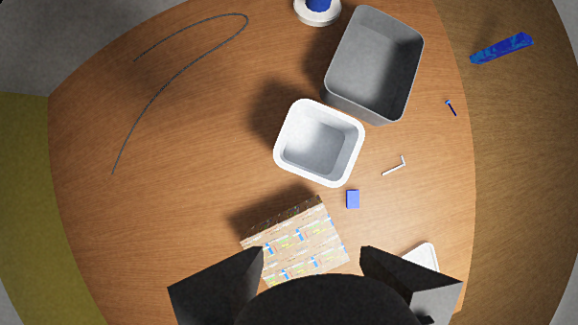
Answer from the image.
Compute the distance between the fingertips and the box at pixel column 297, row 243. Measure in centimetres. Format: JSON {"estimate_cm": 17.6}
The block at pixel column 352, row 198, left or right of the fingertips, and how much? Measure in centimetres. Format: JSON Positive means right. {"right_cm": 8.1}
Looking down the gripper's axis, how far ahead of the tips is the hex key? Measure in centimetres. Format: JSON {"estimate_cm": 22.1}
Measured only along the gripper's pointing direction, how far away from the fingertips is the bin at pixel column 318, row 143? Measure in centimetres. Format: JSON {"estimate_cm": 22.0}
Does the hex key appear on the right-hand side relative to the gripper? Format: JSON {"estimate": true}
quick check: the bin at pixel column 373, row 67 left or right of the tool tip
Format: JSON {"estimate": "right"}
